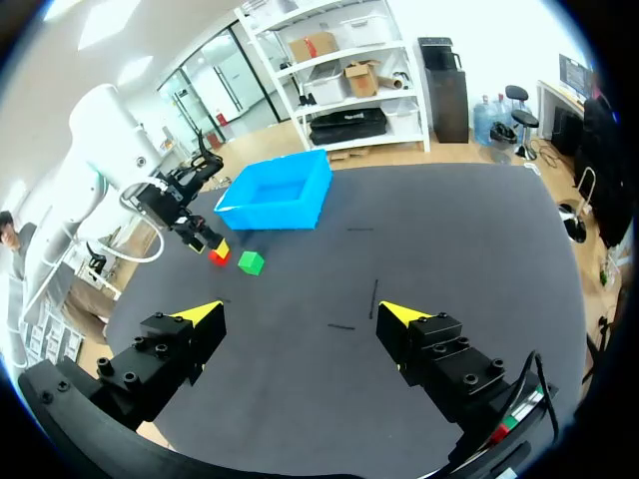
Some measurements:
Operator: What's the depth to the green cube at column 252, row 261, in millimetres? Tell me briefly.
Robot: The camera is separated from the green cube at column 252, row 261 by 352 mm.
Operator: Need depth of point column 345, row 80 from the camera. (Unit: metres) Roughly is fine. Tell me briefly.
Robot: Seen from the camera, point column 345, row 80 lies at a depth of 1.35 m.
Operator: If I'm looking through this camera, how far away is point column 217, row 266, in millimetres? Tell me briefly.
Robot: From the viewpoint of this photo, point column 217, row 266 is 423 mm away.
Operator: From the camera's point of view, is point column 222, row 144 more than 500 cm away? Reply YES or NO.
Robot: NO.
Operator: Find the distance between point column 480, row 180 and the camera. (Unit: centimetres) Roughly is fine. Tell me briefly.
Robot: The z-distance from the camera to point column 480, row 180 is 30 cm.
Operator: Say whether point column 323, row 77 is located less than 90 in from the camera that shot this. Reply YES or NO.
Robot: YES.
